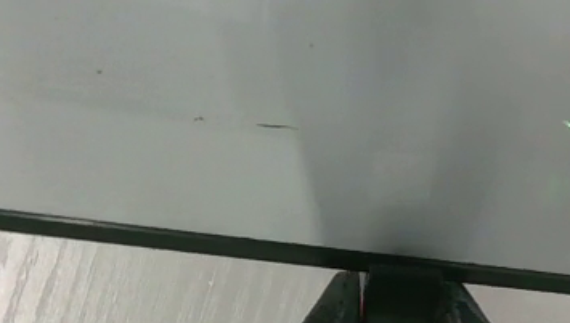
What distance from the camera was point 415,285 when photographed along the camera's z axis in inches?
5.20

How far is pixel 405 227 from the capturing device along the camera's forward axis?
128 millimetres

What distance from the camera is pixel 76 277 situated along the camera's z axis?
157 mm

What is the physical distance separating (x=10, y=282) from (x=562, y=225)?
0.374 feet

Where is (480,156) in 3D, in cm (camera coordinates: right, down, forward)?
(3.3, -0.1, 11.2)

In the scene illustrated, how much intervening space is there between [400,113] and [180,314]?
2.97 inches

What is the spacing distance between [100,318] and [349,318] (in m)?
0.066

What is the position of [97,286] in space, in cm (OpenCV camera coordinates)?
(-4.0, 2.7, 15.7)

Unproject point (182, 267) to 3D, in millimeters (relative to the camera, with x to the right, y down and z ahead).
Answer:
(-22, 23, 157)

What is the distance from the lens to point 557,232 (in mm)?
122

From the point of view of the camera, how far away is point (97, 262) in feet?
0.516

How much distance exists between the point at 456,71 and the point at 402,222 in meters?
0.036

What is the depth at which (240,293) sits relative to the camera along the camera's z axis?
158 mm

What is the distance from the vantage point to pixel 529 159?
0.111 m

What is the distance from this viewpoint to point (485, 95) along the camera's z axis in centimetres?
10.3

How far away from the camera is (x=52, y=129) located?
0.125m

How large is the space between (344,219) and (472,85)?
38 mm
